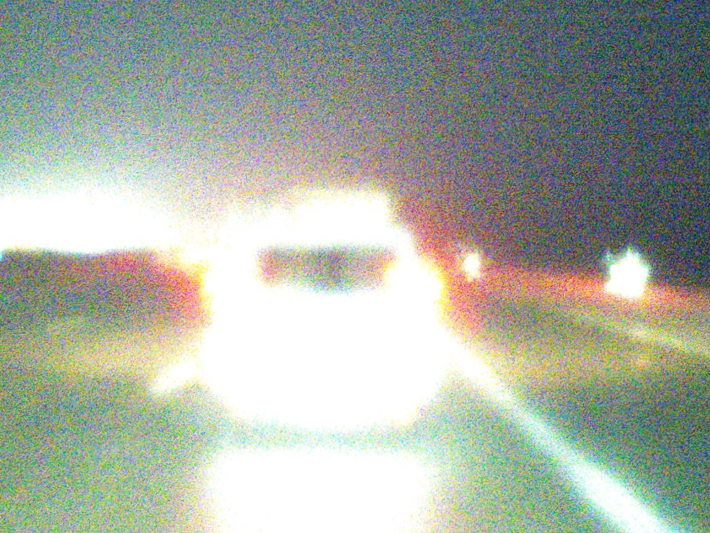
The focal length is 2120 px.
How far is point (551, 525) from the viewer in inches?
488

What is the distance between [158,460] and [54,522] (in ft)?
11.2

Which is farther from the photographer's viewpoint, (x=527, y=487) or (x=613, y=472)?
(x=613, y=472)

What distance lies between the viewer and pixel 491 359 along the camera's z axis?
15650 millimetres

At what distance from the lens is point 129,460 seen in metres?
15.8

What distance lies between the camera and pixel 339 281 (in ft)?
51.8

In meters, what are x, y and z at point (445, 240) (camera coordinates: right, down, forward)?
(0.68, -0.19, 15.91)

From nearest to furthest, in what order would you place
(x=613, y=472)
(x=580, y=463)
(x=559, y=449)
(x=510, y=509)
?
(x=510, y=509) → (x=613, y=472) → (x=580, y=463) → (x=559, y=449)

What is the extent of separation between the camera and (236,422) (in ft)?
51.3

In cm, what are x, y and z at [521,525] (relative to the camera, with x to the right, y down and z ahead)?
(98, 151, 1248)

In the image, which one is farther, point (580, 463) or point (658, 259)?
point (658, 259)

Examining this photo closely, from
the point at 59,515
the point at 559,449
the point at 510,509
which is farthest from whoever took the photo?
the point at 559,449

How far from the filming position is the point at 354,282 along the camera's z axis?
15.8m

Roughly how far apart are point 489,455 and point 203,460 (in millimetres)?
2107

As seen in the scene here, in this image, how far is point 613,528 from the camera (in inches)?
483

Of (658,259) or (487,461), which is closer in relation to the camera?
(487,461)

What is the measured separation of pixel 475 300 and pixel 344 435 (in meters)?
1.41

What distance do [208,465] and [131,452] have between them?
0.62 metres

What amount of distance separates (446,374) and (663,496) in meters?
2.69

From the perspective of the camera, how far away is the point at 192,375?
1559 centimetres

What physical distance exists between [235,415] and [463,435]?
66.3 inches

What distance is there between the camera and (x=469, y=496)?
1358cm

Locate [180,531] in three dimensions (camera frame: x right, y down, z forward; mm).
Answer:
(-969, 1464, 11826)
